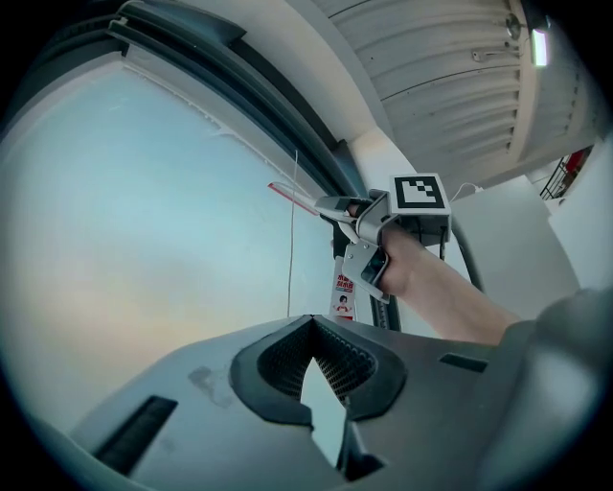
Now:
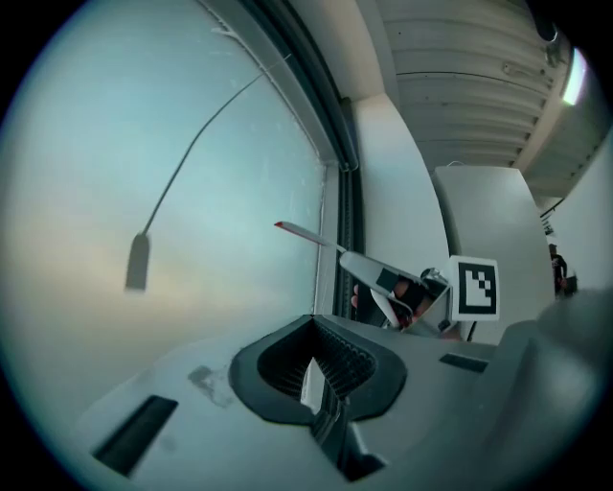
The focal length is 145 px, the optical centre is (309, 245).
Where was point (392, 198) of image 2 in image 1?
hidden
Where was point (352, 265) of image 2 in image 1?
hidden
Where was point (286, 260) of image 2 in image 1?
hidden
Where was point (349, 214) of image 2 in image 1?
hidden
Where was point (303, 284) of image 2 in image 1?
hidden
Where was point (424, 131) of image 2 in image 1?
[421, 145]
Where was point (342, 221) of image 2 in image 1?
hidden
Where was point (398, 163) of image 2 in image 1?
hidden
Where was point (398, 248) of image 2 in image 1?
hidden
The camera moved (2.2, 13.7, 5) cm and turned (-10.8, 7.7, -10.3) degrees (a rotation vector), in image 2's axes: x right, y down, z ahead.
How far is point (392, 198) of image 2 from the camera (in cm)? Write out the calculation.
In image 1: hidden, so can't triangulate
Depth ≈ 43.3 cm
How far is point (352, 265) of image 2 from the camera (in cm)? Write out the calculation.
In image 1: hidden, so can't triangulate
Depth ≈ 17.2 cm
